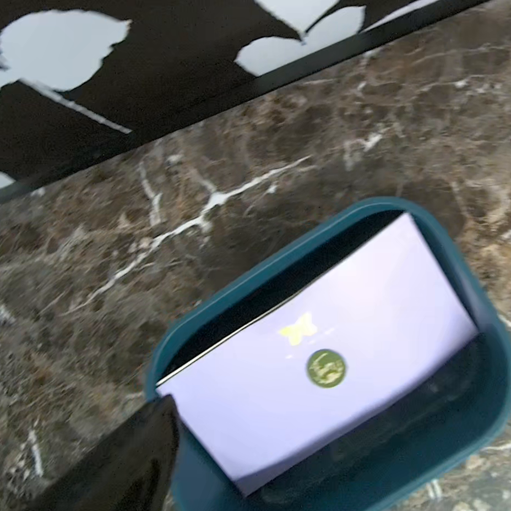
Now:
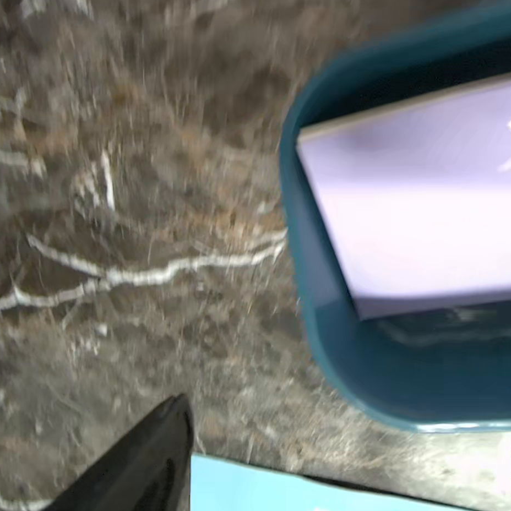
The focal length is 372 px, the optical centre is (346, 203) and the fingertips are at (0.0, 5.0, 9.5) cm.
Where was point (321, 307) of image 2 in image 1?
[212, 500]
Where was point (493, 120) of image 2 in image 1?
[267, 336]
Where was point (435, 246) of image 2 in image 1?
[273, 421]
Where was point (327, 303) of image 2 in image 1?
[215, 494]
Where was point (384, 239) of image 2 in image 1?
[239, 430]
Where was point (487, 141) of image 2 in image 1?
[269, 347]
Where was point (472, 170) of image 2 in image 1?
[269, 367]
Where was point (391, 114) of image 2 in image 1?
[208, 355]
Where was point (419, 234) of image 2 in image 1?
[259, 418]
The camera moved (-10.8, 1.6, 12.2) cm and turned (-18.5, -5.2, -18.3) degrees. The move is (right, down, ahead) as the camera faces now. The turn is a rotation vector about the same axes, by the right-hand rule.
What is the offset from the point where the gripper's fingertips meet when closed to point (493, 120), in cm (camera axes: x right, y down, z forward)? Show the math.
In image 1: (267, 336)
Lens distortion: small
With the camera's turn undone = (267, 336) rotated by (18.5, 5.2, 18.3) degrees = (288, 188)
Parallax in x = 288 − 493 = -205 px
Pixels from centre = 288 − 346 = -58 px
Depth = (focal length × move right − pixels from centre × move ahead) / parallax = (372 × (-10.8) − (-58) × 12.2) / (-205) = (-4017.6 − (-707.6)) / (-205) = -3310 / (-205) = 16.1 cm
Right of the camera ≈ 6.4 cm
Down from the camera ≈ -3.4 cm
Offset = (right, down, depth) − fingertips = (6.4, -3.4, 16.1) − (0.0, 5.0, 9.5) = (6.4, -8.4, 6.6) cm
Between the fingers? no
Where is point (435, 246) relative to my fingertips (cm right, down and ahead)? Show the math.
In image 1: (273, 421)
Lens distortion: small
With the camera's turn undone = (273, 421) rotated by (18.5, 5.2, 18.3) degrees = (275, 257)
Parallax in x = 275 − 435 = -160 px
Pixels from centre = 275 − 346 = -71 px
Depth = (focal length × move right − pixels from centre × move ahead) / parallax = (372 × (-10.8) − (-71) × 12.2) / (-160) = (-4017.6 − (-866.2)) / (-160) = -3151.4 / (-160) = 19.7 cm
Right of the camera ≈ 4.7 cm
Down from the camera ≈ 2.1 cm
Offset = (right, down, depth) − fingertips = (4.7, 2.1, 19.7) − (0.0, 5.0, 9.5) = (4.7, -2.9, 10.2) cm
Between the fingers? no
